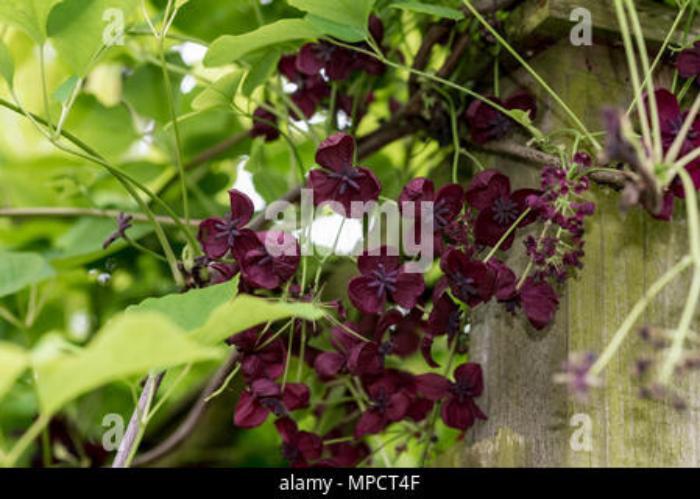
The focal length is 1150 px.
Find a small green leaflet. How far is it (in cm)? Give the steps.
Location: (117, 357)
Opposite edges: (38, 385), (220, 350)
Apparent size = sqrt((220 - 38)^2 + (385 - 350)^2) = 185 px
Physical size: about 5.4 cm
Depth = focal length * physical size / apparent size = 1150 * 5.4 / 185 = 33.6 cm
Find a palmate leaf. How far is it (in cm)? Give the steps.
Location: (156, 340)
Opposite edges: (38, 381), (315, 306)
Apparent size = sqrt((315 - 38)^2 + (381 - 306)^2) = 287 px
Physical size: about 8.5 cm
Depth = focal length * physical size / apparent size = 1150 * 8.5 / 287 = 34.1 cm
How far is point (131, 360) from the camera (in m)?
0.334
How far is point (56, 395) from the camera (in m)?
0.339
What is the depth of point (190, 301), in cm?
46.9
